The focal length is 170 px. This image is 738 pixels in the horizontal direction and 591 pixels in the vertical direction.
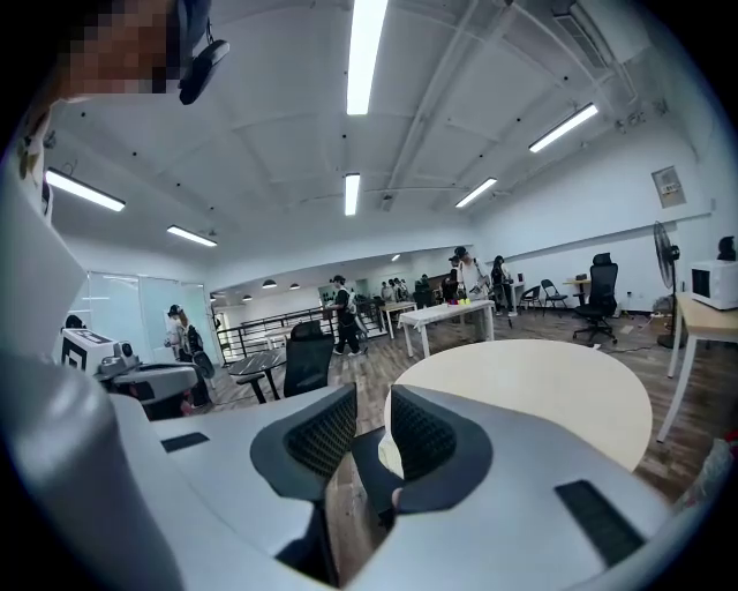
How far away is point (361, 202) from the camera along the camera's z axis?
486.5cm

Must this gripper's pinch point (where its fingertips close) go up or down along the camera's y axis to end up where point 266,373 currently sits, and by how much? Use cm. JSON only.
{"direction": "down", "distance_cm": 82.0}

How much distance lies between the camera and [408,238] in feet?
18.317

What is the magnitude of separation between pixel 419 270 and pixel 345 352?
473.5cm

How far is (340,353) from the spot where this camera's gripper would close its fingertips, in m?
4.333

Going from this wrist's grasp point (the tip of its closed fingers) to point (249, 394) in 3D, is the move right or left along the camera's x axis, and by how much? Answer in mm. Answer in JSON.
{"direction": "left", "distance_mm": 2103}

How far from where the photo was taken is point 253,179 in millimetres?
2953

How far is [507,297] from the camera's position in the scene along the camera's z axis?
175.40 inches

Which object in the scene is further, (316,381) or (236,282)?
(236,282)

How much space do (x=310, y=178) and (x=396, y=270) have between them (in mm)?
4601

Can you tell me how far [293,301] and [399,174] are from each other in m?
5.576

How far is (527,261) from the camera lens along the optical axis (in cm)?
407.0

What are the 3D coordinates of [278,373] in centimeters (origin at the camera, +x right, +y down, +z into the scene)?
(-206.8, 159.5, 347.2)

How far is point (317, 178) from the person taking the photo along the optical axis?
349.9 cm

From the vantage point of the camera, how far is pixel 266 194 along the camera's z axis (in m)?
3.566

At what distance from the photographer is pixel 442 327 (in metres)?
4.981

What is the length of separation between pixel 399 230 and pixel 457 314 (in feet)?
13.235

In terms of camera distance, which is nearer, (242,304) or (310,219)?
(310,219)

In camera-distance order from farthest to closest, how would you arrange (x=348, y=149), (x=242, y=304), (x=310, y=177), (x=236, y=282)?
(x=242, y=304)
(x=236, y=282)
(x=310, y=177)
(x=348, y=149)

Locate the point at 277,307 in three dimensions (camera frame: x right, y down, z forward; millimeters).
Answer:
(-3665, 210, 6334)

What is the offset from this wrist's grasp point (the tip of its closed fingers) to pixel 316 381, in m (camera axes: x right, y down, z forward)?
(-0.351, 0.470, 0.956)

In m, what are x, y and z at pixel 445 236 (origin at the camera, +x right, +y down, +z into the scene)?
(2.730, -2.412, 5.807)

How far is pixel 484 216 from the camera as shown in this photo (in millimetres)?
5162

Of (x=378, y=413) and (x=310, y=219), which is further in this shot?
(x=310, y=219)

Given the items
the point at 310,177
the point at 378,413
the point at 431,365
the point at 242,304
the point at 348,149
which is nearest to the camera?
the point at 431,365

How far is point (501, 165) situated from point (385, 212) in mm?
3649

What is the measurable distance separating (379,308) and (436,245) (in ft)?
9.893
